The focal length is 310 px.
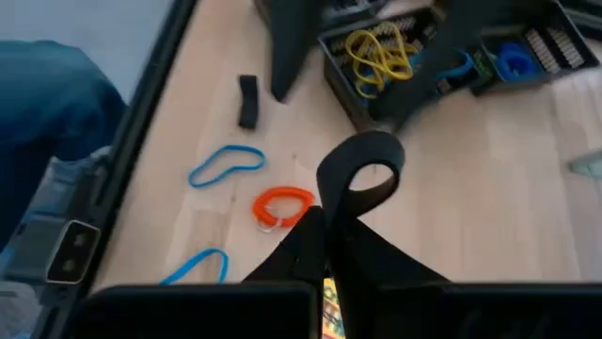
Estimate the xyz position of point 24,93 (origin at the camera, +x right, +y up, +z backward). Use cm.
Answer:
(-49.1, 13.2, -54.3)

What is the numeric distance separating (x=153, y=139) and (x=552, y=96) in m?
0.510

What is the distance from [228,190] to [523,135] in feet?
1.208

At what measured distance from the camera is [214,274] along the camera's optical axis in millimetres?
265

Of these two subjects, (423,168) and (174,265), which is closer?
(174,265)

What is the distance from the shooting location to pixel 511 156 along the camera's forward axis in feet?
1.206

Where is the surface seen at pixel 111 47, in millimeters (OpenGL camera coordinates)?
(-768, 490, -1237)

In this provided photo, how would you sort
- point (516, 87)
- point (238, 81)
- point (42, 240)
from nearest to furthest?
1. point (42, 240)
2. point (238, 81)
3. point (516, 87)

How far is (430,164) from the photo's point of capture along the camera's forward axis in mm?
344

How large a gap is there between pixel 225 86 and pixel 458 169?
27.9 centimetres

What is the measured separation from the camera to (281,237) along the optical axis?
0.940 feet

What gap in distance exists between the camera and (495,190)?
34.6 cm

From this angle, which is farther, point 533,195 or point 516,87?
point 516,87

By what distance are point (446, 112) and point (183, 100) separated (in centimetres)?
30.6

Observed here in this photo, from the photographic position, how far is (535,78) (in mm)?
364

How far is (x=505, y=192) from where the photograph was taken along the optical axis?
0.348 meters

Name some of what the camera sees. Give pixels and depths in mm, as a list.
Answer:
- orange coil [283,206]: 296 mm
- table [489,207]: 337 mm
- black clip [246,98]: 319 mm

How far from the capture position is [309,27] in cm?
9.4
